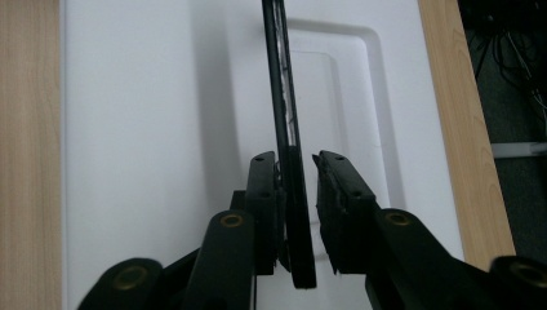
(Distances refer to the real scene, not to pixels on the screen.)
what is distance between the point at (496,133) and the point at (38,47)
64.1 in
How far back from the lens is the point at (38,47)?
9.0 in
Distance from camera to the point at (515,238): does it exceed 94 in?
No
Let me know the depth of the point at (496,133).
50.9 in
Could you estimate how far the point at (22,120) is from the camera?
8.6 in
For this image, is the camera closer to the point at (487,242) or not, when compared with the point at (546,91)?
Yes
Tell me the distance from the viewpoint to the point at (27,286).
8.0 in
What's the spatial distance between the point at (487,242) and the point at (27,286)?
18.2 in
